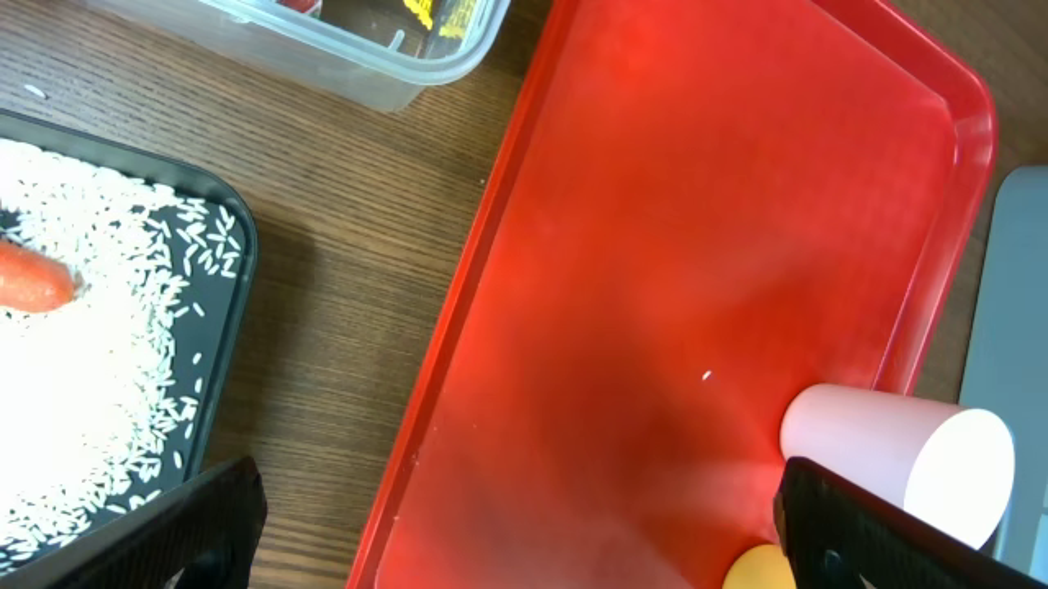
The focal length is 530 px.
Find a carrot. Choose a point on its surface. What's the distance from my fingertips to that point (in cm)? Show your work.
Where the fingertips would meet: pixel (519, 482), depth ≈ 9.5 cm
Carrot: pixel (38, 288), depth ≈ 17.7 cm
Forward = object depth - fingertip depth = 17.7 - 9.5 = 8.2 cm
Right of the fingertips ≈ -16.3 cm
Down from the fingertips ≈ -3.6 cm
Straight-line distance = √(forward² + right² + down²) = √(8.2² + (-16.3)² + (-3.6)²) = 18.6 cm
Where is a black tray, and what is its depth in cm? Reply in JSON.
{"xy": [205, 336], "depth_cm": 21.0}
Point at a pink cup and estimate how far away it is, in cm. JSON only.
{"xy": [922, 450], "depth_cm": 23.4}
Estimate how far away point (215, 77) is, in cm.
20.4
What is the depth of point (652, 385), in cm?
28.3
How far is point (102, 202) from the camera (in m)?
0.19
